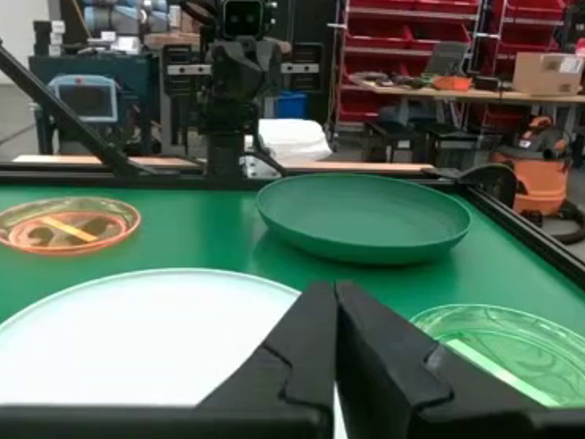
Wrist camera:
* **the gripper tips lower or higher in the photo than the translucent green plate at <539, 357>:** Higher
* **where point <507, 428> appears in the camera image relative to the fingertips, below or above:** Below
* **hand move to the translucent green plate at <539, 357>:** Right 189 mm, down 191 mm, forward 238 mm
